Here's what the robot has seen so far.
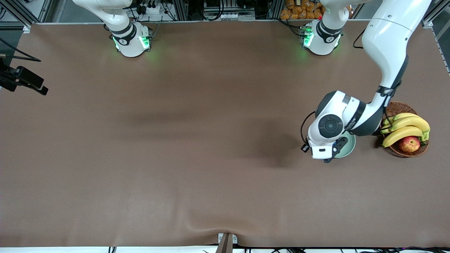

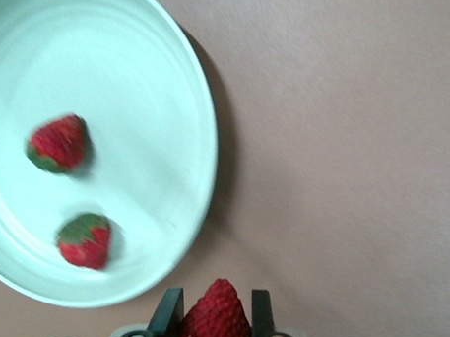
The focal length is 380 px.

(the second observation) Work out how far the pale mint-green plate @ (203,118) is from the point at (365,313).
14.1 cm

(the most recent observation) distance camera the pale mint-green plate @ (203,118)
20.6 cm

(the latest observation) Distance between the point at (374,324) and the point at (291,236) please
6.7 cm

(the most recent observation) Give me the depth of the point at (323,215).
20.9 cm

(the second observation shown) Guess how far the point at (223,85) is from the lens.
21.8 cm

